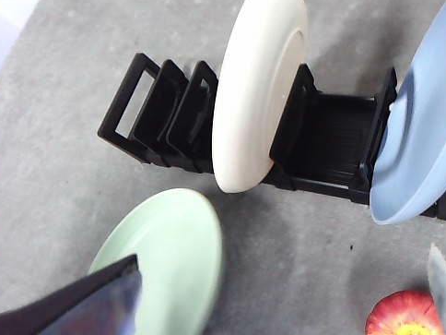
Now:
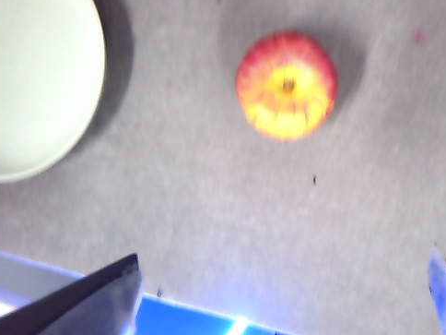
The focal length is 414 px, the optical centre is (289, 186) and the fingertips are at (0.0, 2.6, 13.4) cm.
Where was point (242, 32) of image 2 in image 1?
[372, 285]
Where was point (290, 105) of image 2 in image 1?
out of view
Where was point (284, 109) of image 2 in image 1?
out of view
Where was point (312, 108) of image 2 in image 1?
out of view
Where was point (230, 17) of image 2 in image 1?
[360, 264]
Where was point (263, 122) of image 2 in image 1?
out of view
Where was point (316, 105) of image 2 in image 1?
out of view
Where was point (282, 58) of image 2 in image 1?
[409, 316]
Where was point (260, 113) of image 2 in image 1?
out of view
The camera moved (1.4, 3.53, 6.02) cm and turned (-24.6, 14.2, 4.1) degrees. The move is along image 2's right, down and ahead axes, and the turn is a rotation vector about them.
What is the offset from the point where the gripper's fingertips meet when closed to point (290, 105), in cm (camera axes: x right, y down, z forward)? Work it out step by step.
Match in image 1: out of view, so can't triangulate
Depth by eye ≈ 27.0 cm
Right of the camera = (x - centre x) * depth / focal length = (290 - 289) * 27.0 / 414 = 0.1 cm
Down from the camera = (y - centre y) * depth / focal length = (105 - 186) * 27.0 / 414 = -5.3 cm
Offset = (right, down, depth) - fingertips = (0.1, -5.3, 27.0) - (0.0, 2.6, 13.4) = (0.1, -7.9, 13.6) cm
If I closed now, would that point be between the fingertips? no
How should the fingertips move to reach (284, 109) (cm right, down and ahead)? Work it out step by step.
Match in image 1: out of view, so can't triangulate
Depth by eye ≈ 27.0 cm
Right of the camera = (x - centre x) * depth / focal length = (284 - 289) * 27.0 / 414 = -0.3 cm
Down from the camera = (y - centre y) * depth / focal length = (109 - 186) * 27.0 / 414 = -5.0 cm
Offset = (right, down, depth) - fingertips = (-0.3, -5.0, 27.0) - (0.0, 2.6, 13.4) = (-0.3, -7.6, 13.6) cm
If I closed now, would that point be between the fingertips? no
